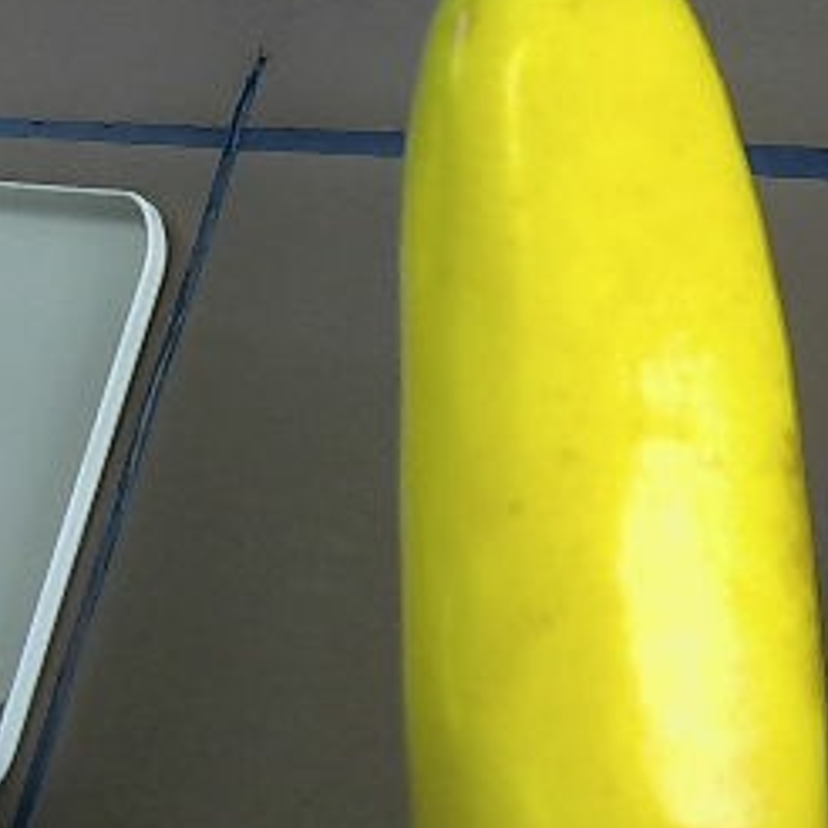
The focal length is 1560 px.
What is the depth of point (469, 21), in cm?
16.5
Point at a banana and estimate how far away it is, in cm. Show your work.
Location: (604, 523)
Endpoints: (401, 496), (801, 482)
Size in pixels = sqrt((801 - 401)^2 + (496 - 482)^2) = 400 px
Physical size ≈ 3.8 cm
Depth = focal length * physical size / size in pixels = 1560 * 3.8 / 400 = 14.8 cm
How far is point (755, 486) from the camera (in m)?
0.143
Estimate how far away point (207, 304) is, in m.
0.636
